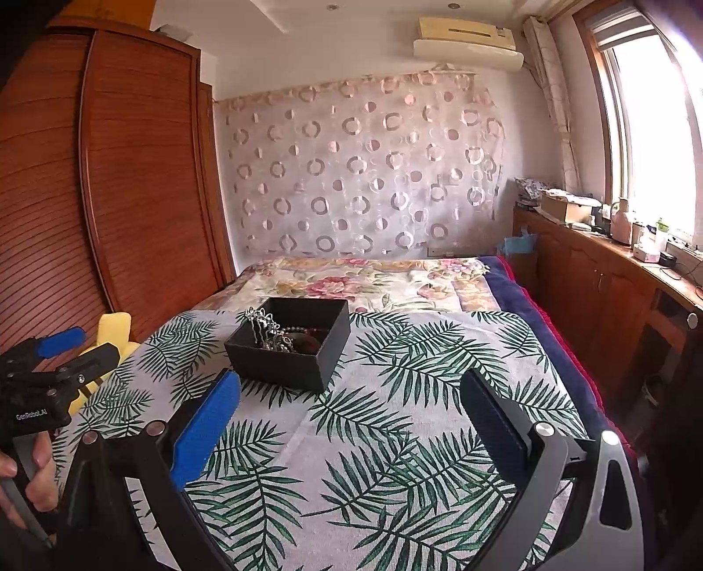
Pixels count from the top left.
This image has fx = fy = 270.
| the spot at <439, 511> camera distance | 6.2 inches |
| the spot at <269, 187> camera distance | 81.7 inches |
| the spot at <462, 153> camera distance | 68.4 inches |
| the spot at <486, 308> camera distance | 37.6 inches |
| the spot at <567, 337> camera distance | 46.9 inches |
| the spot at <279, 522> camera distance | 6.2 inches |
